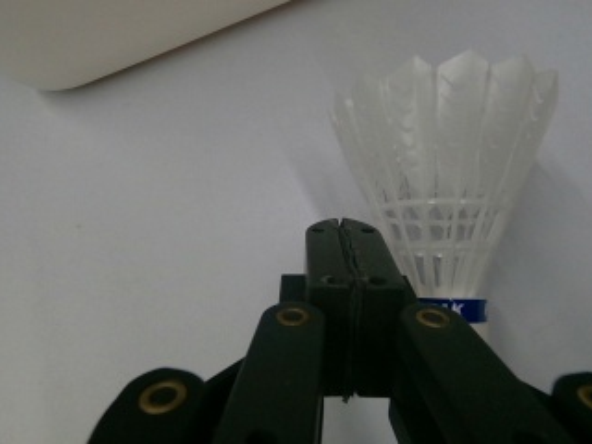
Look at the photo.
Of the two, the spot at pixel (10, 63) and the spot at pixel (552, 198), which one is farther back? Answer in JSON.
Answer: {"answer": "spot at pixel (10, 63)"}
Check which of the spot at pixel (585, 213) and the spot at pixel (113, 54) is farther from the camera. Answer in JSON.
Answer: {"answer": "spot at pixel (113, 54)"}
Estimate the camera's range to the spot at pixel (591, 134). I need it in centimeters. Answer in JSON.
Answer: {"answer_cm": 14.4}
